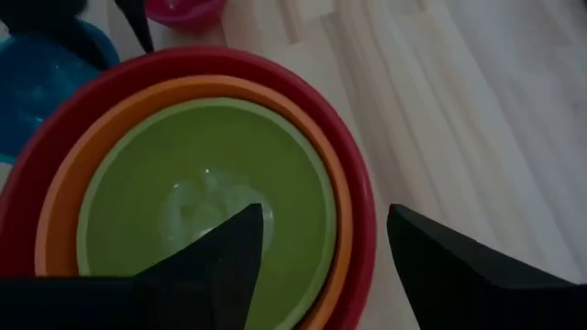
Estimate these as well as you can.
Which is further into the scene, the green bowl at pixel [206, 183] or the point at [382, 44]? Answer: the point at [382, 44]
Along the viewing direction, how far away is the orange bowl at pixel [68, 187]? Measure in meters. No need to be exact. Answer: approx. 0.23 m
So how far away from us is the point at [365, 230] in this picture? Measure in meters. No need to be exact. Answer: approx. 0.19 m
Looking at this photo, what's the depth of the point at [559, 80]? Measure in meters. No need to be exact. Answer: approx. 0.31 m
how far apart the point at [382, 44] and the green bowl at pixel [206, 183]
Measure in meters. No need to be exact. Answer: approx. 0.25 m
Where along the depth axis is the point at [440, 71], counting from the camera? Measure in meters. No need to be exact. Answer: approx. 0.32 m
